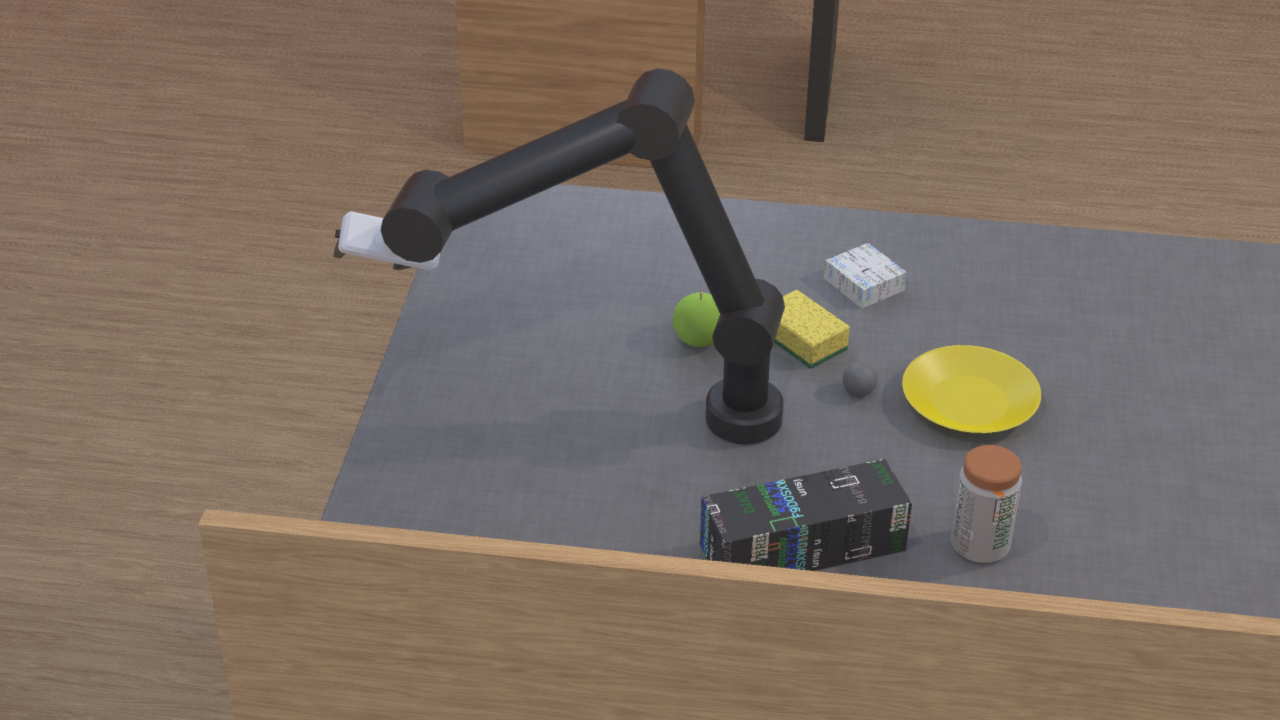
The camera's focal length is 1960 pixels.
| the sponge located at x=810, y=331 to the jar located at x=986, y=504 depth separation (meters) | 0.30 |
| front-most of the box located at x=809, y=519, the surface at x=832, y=354 | box located at x=809, y=519 |
| the plate located at x=971, y=389 distance from the surface at x=854, y=153 (meters) | 2.02 |
| the plate located at x=971, y=389 depth from viewpoint (meters) | 2.25 |
| farther from viewpoint the surface at x=854, y=153 vs the surface at x=401, y=260 | surface at x=854, y=153 |
| depth reading for the surface at x=641, y=127 (meters) | 1.96 |
| the surface at x=757, y=407 depth from viewpoint (meters) | 2.16 |
| the surface at x=861, y=580 depth (meters) | 1.66 |
